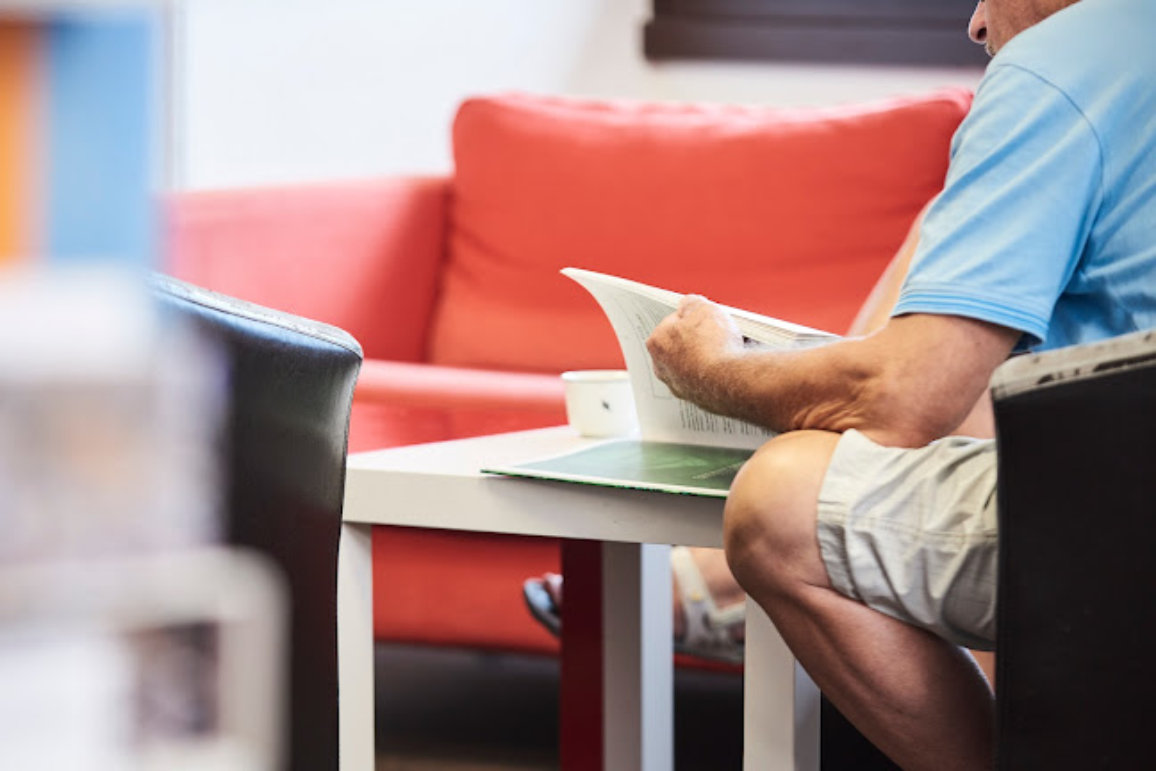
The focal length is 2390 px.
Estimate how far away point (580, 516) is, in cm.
270.2
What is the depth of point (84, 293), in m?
1.49
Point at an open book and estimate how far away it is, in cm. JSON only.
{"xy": [662, 414], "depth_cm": 295.5}
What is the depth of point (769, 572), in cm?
256.2
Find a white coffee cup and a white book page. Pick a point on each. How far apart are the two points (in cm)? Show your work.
White coffee cup: at (600, 402), depth: about 309.2 cm
White book page: at (648, 389), depth: about 293.1 cm
Gap across the image: about 6.0 cm
Depth gap = 309.2 - 293.1 = 16.1 cm
Straight-line distance = sqrt(gap across the image^2 + depth gap^2) = sqrt(6.0^2 + 16.1^2) = 17.2 cm
